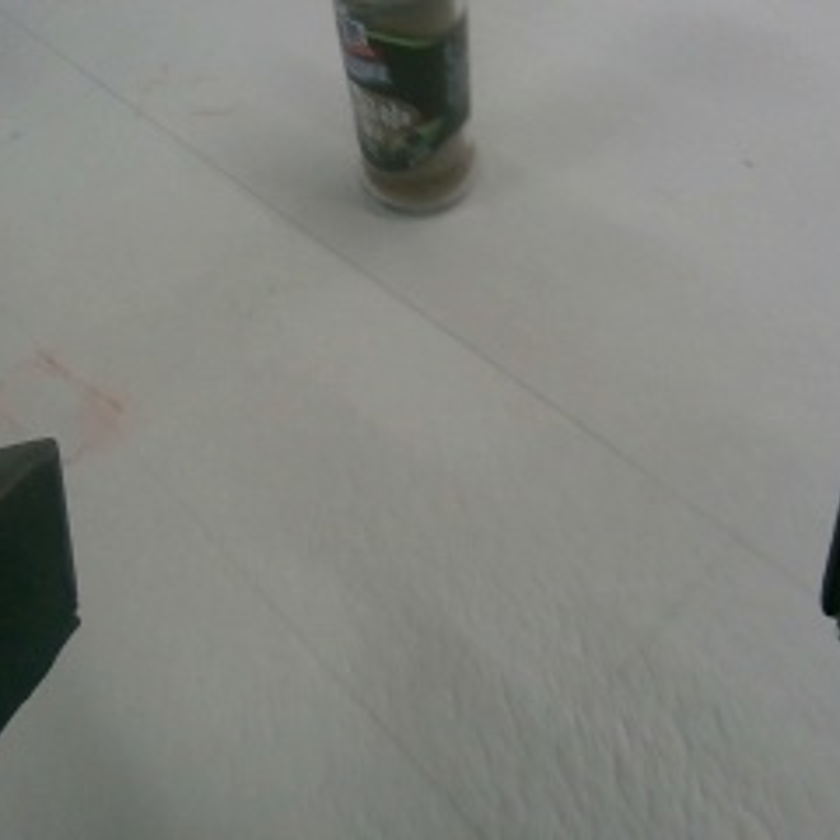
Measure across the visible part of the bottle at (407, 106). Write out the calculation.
Physical span ≈ 3.6 cm
Edges: (351, 106), (470, 106)
Span in the image = 470 − 351 = 119 px
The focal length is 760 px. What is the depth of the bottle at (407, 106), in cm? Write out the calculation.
Distance = focal length × physical span / span in the image = 760 × 3.6 / 119 = 23.0 cm
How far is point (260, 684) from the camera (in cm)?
18.4
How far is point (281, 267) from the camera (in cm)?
25.5
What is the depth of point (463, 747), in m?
0.17
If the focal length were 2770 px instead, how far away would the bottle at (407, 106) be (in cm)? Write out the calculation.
Distance = focal length × physical span / span in the image = 2770 × 3.6 / 119 = 83.8 cm
